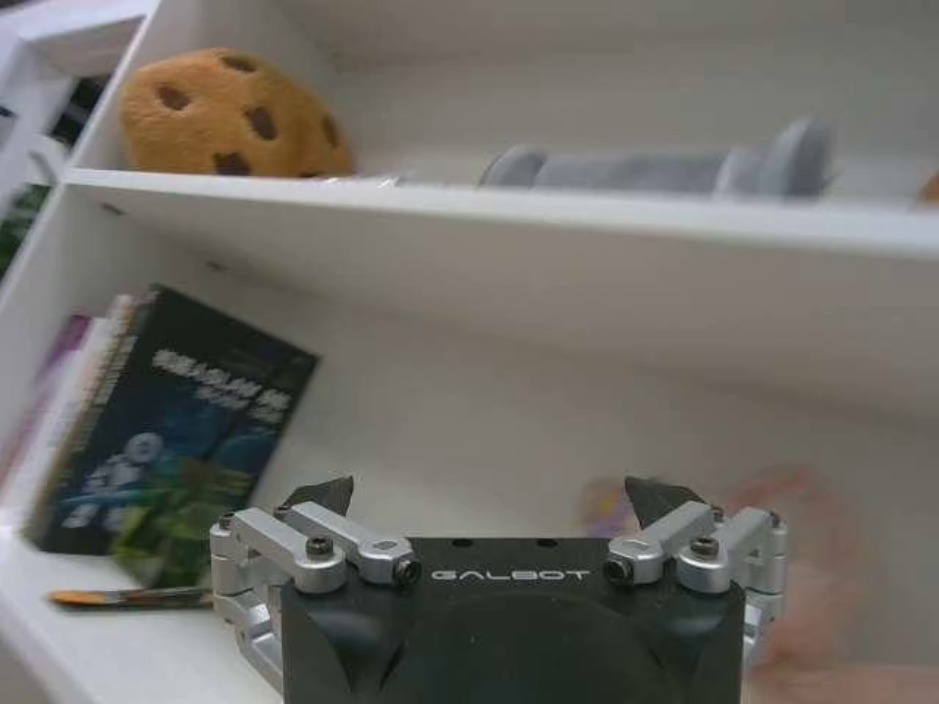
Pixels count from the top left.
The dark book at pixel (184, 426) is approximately 189 mm in width.
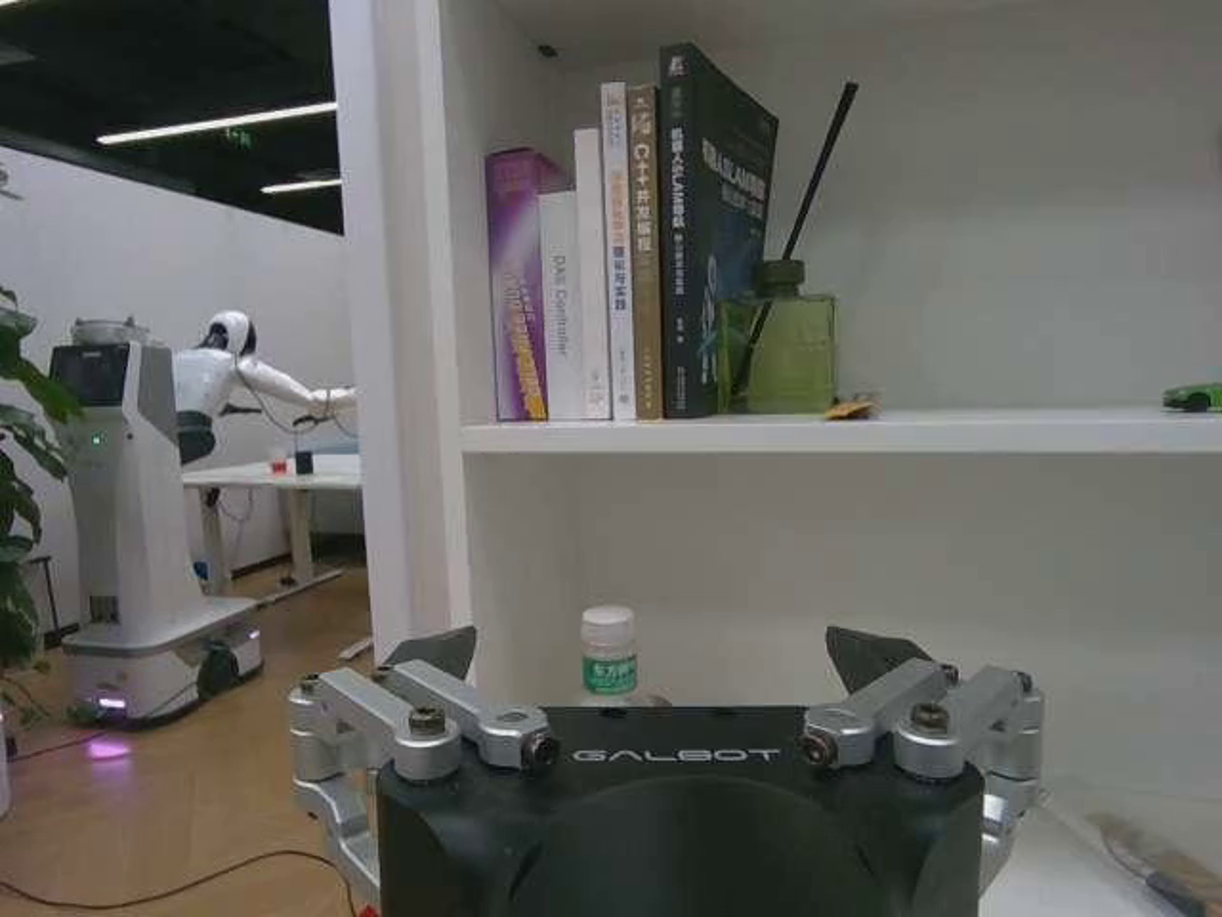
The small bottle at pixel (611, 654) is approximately 38 mm in width.
